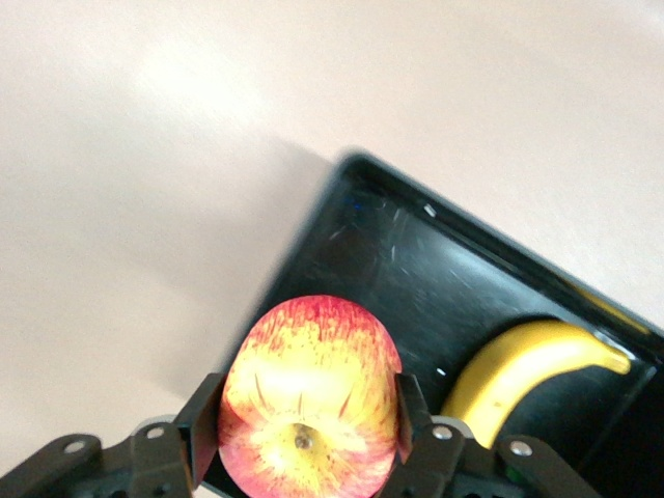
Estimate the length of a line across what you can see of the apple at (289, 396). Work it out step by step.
Real size ≈ 6.0 cm
Edge pixels: (221, 396), (396, 396)
Size in the image = 396 − 221 = 175 px
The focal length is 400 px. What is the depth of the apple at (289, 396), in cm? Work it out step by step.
Distance = focal length × real size ÷ size in the image = 400 × 6.0 ÷ 175 = 13.7 cm
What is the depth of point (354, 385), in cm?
12.9
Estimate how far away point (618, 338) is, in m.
0.332
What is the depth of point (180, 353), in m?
0.361
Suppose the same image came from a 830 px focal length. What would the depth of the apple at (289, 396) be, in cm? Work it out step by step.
Distance = focal length × real size ÷ size in the image = 830 × 6.0 ÷ 175 = 28.5 cm
